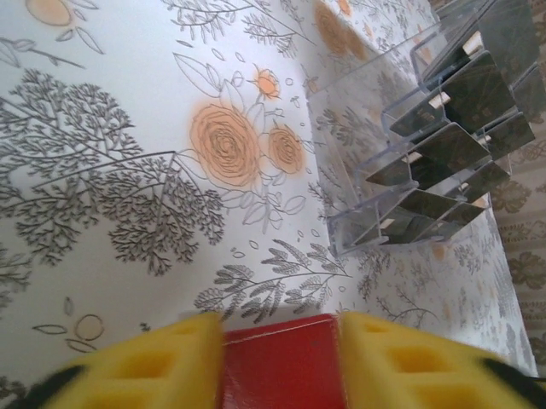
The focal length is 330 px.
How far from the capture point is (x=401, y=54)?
0.170 m

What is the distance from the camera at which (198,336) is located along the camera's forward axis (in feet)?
0.244

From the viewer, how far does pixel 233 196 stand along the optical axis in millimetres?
147

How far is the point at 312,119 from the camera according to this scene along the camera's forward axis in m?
0.211

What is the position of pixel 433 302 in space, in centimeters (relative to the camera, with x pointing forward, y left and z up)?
(28.7, -13.7, -8.4)

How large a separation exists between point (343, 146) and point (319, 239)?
0.058 m

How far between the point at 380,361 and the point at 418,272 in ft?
0.778

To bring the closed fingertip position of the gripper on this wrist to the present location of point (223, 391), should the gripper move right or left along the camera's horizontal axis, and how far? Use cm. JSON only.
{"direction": "left", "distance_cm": 1.9}

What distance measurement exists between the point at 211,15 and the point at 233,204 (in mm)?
98

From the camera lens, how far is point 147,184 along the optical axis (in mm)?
119

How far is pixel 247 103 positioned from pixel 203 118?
3.3 centimetres

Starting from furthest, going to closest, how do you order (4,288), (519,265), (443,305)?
(519,265)
(443,305)
(4,288)

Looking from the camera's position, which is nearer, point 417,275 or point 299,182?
point 299,182

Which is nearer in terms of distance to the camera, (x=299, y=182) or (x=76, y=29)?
(x=76, y=29)

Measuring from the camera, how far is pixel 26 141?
0.094m

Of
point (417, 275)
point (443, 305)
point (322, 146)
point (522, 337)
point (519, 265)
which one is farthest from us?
point (519, 265)

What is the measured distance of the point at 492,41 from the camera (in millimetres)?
165

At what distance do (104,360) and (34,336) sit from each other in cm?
3.5

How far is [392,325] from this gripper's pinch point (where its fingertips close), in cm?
3.0

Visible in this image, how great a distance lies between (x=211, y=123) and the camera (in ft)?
0.485

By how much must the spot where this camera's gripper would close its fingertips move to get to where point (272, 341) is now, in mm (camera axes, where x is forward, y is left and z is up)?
(36, 3, -19)

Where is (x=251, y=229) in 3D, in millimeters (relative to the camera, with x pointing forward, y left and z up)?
(150, 11, -11)

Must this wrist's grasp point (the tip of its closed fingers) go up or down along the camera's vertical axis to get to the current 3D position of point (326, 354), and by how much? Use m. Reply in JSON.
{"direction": "down", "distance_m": 0.031}

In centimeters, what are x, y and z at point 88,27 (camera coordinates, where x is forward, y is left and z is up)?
(11.6, 6.6, 6.3)

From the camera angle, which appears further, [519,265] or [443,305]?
[519,265]

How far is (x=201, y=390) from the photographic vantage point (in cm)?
6.9

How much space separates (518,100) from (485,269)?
0.934 feet
